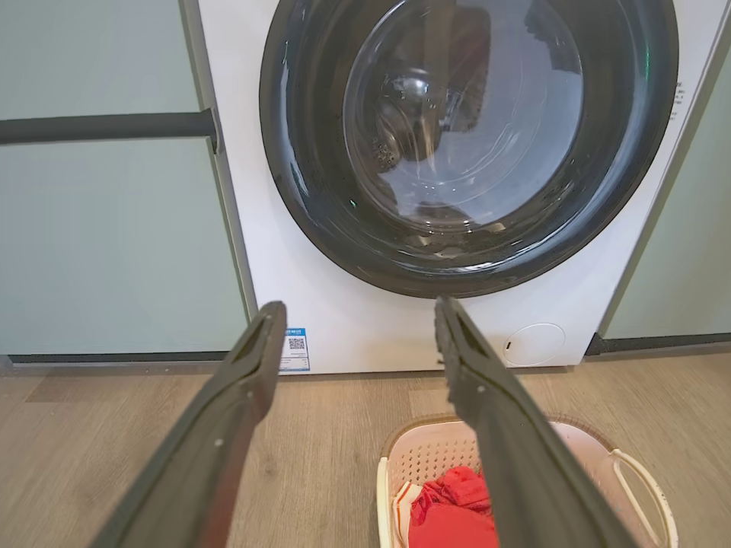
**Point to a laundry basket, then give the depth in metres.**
column 426, row 457, 0.52m

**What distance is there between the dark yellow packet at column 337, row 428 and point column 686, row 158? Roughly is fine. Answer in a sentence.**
I can't tell, because I don't see any dark yellow packet.

